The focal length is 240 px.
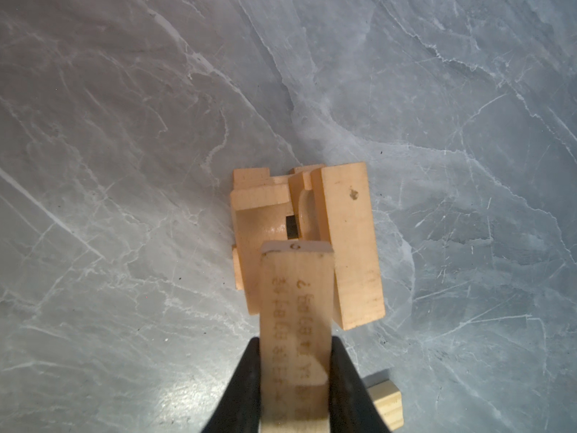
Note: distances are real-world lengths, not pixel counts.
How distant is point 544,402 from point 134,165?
45.6 cm

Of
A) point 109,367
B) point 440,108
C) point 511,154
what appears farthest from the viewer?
point 511,154

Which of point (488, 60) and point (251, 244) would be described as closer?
point (251, 244)

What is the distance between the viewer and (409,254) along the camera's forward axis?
0.214 m

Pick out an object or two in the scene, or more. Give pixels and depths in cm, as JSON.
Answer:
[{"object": "tower", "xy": [348, 240], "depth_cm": 11.8}, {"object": "wood bar", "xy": [297, 296], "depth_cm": 8.0}]

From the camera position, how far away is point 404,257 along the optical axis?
21.3 centimetres

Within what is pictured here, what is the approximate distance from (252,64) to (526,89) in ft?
0.933

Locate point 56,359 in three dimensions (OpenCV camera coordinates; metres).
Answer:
(-0.141, 0.082, 0.154)

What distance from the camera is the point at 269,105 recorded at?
17.9 centimetres

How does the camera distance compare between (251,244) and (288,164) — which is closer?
(251,244)

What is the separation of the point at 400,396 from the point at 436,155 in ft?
0.645

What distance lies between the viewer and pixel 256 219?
0.135 m

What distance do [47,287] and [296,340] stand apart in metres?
0.164

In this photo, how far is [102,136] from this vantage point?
0.155 m

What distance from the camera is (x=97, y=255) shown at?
0.157 metres

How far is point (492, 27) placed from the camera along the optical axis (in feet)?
0.754

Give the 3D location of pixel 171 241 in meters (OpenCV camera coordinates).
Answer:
(-0.079, 0.015, 0.167)

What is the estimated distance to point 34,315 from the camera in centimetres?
15.1
